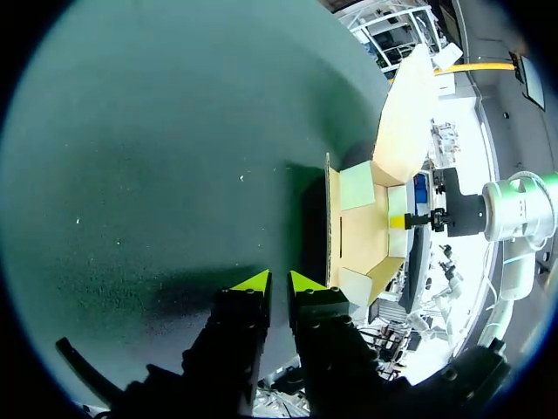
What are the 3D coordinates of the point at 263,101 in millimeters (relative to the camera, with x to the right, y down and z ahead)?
(-13, -80, 126)

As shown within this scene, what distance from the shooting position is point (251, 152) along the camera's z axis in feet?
0.389

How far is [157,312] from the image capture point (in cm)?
7.2

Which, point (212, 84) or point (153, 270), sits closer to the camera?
point (153, 270)

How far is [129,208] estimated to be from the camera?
0.069m

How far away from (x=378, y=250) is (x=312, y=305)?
246 mm

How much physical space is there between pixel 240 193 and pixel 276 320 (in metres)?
0.104

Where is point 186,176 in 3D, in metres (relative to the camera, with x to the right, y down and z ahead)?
(-0.051, -0.015, 0.091)

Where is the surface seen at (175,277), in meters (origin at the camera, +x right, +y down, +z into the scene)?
(-0.057, 0.039, 0.083)

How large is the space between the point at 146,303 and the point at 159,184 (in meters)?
0.066

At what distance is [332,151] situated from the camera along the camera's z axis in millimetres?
182

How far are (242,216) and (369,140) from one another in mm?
247

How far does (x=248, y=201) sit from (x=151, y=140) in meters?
0.071

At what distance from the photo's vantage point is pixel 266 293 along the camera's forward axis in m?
0.085

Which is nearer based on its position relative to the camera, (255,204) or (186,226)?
(186,226)

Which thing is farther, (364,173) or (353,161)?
(353,161)

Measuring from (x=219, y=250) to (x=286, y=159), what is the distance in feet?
0.272

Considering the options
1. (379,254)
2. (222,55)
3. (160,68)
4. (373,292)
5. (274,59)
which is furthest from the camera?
(379,254)

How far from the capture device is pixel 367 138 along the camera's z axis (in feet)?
0.832

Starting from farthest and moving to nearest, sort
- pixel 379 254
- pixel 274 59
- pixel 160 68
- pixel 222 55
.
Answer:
pixel 379 254, pixel 274 59, pixel 222 55, pixel 160 68

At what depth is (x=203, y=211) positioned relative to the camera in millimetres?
97

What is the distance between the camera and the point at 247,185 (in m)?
0.116

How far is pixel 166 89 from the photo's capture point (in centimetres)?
7.9
